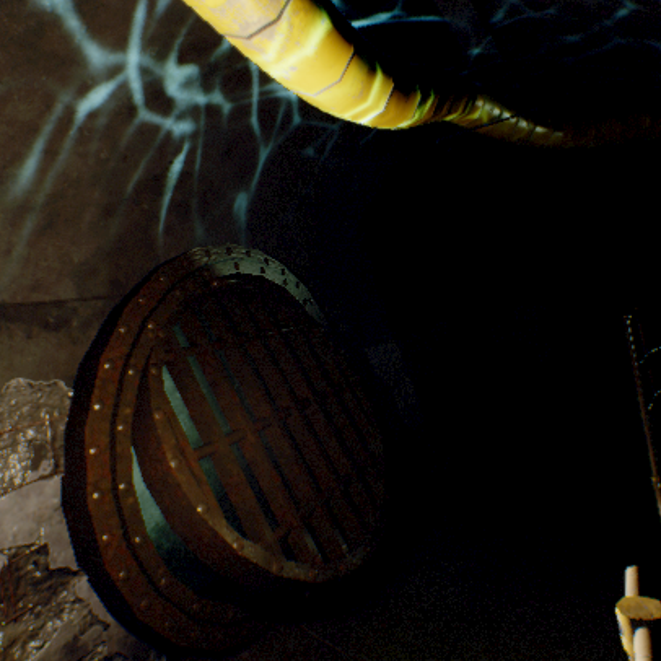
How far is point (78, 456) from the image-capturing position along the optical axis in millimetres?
3358

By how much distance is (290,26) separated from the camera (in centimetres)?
196

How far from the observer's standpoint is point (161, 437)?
3406 millimetres

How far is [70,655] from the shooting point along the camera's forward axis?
343cm

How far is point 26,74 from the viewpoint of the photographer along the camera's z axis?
262 centimetres

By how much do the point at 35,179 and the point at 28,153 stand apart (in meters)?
0.16

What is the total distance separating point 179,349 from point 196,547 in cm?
131

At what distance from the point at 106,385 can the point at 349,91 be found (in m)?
2.34

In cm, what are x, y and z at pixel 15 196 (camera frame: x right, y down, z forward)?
(-173, -77, 296)

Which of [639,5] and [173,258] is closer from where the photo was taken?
[639,5]

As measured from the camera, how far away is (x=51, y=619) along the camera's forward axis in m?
3.35

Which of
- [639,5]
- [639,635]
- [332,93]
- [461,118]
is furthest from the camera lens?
[461,118]

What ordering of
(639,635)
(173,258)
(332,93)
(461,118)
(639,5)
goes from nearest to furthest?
(639,635)
(332,93)
(639,5)
(173,258)
(461,118)

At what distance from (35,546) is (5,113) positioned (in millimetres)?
2386

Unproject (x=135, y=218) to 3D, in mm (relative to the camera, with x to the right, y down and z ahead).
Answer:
(-1339, -805, 3681)

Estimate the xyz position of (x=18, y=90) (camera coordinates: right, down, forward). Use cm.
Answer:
(-158, -124, 265)

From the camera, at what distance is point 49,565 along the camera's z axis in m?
3.36

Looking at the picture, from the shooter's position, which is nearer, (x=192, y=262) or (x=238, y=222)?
(x=192, y=262)

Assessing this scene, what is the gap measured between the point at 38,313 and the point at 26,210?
62 cm

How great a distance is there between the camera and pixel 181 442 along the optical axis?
3.56 metres

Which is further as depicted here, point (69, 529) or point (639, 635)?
point (69, 529)

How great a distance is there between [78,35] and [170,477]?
99.5 inches

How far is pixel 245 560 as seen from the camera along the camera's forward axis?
346cm
